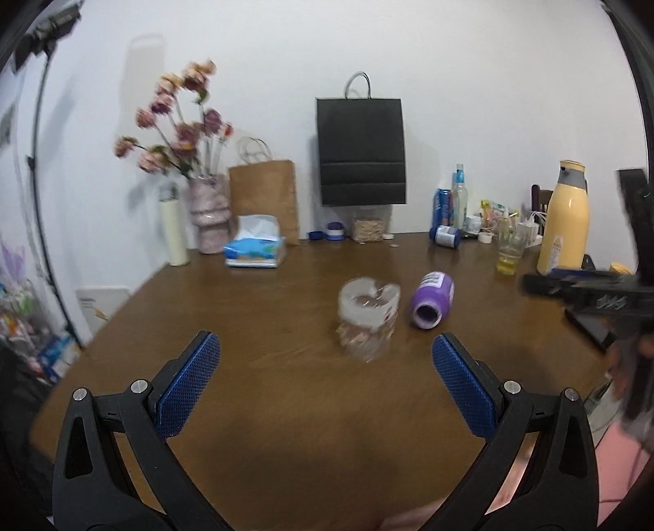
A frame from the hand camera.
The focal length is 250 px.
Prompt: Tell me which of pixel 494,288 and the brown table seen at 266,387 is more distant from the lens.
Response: Pixel 494,288

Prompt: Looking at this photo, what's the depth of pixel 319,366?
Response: Around 297 millimeters

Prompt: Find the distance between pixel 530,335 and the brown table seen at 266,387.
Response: Around 407 millimeters

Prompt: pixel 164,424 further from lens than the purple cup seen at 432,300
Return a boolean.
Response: False

